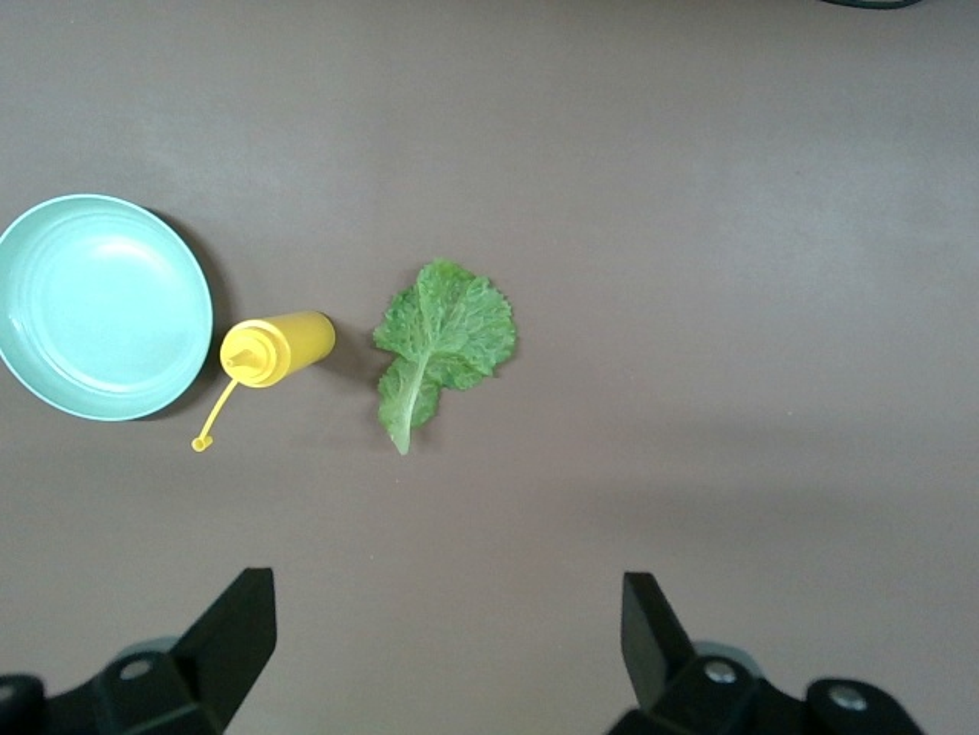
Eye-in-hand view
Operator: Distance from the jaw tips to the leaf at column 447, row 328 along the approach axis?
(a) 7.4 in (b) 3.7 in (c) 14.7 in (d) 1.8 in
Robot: c
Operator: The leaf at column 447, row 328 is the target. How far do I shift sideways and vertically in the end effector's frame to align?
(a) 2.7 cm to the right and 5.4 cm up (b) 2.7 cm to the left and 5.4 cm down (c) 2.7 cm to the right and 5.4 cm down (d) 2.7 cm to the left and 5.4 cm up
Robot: d
